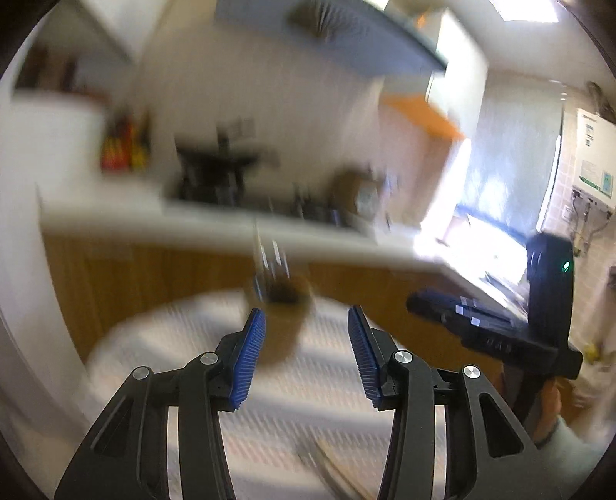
I'm trying to tell which is farther from the camera, the surface at x=367, y=141 or the surface at x=387, y=342. Answer: The surface at x=367, y=141.
I'm trying to tell which is farther from the camera, the surface at x=503, y=329 or the surface at x=309, y=191. Answer: The surface at x=309, y=191.
I'm trying to tell which is farther from the camera, the surface at x=449, y=217 or the surface at x=306, y=219. Answer: The surface at x=449, y=217.
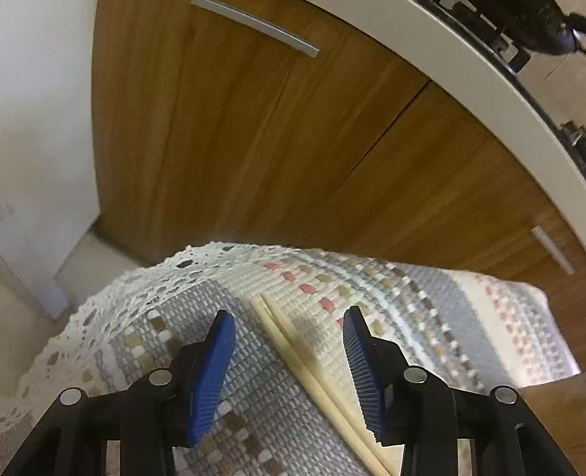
I'm trying to tell which is farther from the camera, the surface at x=550, y=191 or the surface at x=557, y=270. Answer: The surface at x=557, y=270.
I'm trying to tell which is farther from the camera, the surface at x=118, y=164 or the surface at x=315, y=316. Answer: The surface at x=118, y=164.
I'm trying to tell which is farther from the camera, the surface at x=412, y=107 or the surface at x=210, y=360. Answer: The surface at x=412, y=107.
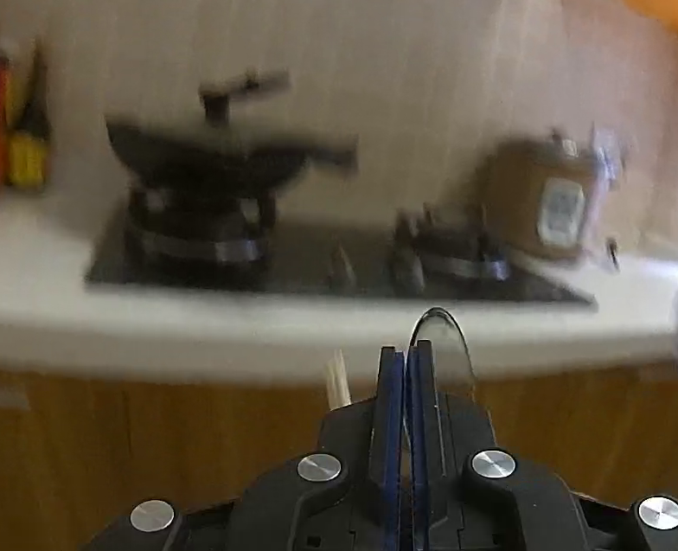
I'm trying to tell which is farther from the camera, the surface at x=585, y=393 or the surface at x=653, y=162. Answer: The surface at x=653, y=162.
I'm trying to tell which is farther from the camera, the surface at x=437, y=500 or the surface at x=288, y=380. Answer: The surface at x=288, y=380.
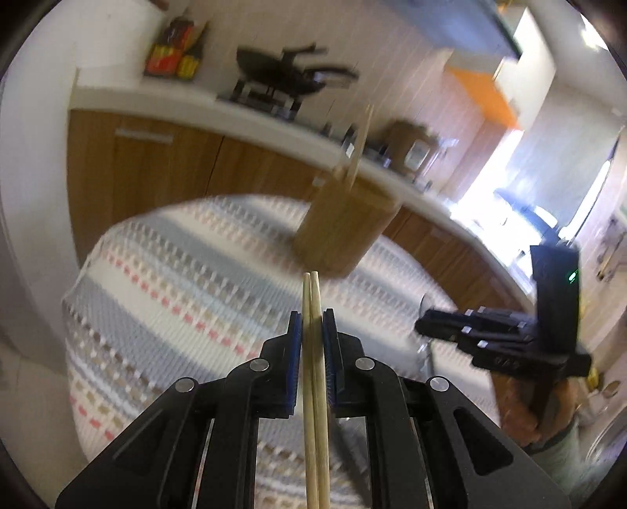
I'm trying to tell which is farther from the camera, the surface at x=473, y=392 or the surface at x=225, y=325. Answer: The surface at x=473, y=392.
I'm trying to tell which is farther from the camera, the surface at x=499, y=198 or the surface at x=419, y=214. Answer: The surface at x=499, y=198.
